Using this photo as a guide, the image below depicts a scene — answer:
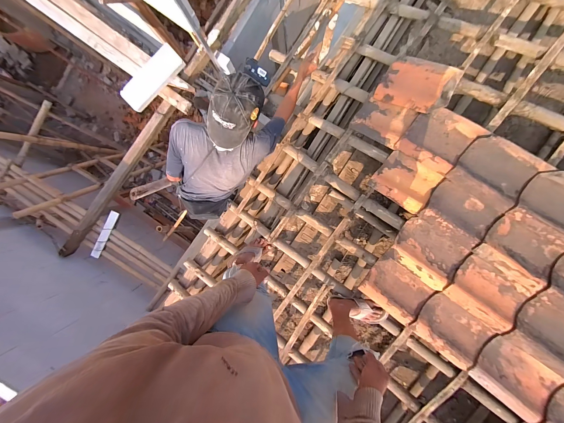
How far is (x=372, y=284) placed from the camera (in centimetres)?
110.5

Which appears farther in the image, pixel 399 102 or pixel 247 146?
pixel 399 102

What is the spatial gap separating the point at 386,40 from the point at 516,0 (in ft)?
1.662

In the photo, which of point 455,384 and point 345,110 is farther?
point 345,110

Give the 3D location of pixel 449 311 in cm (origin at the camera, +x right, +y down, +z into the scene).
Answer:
(69.6, 41.7, 101.4)

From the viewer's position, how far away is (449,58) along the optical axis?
1.314m

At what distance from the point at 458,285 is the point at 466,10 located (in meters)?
1.383

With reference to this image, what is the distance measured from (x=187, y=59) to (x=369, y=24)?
165.0 centimetres

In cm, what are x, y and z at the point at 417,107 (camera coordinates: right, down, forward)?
(60.9, -46.5, 109.2)

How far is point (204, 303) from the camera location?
518mm

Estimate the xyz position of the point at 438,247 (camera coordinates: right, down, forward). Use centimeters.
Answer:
(67.7, 15.6, 105.4)

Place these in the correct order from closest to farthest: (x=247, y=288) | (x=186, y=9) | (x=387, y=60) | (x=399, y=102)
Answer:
(x=247, y=288)
(x=399, y=102)
(x=387, y=60)
(x=186, y=9)

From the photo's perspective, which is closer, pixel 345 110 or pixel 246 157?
pixel 246 157

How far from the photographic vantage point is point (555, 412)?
895 mm

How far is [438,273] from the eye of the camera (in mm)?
1017

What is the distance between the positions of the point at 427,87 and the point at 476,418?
6.201ft

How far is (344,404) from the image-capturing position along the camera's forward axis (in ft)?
1.821

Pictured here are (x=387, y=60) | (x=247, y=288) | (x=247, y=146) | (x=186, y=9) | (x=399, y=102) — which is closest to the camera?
(x=247, y=288)

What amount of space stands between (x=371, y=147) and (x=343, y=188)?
0.776 feet

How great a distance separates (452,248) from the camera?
3.371ft

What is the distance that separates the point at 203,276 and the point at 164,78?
166.9cm

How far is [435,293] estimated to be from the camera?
1023 mm

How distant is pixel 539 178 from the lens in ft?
3.125
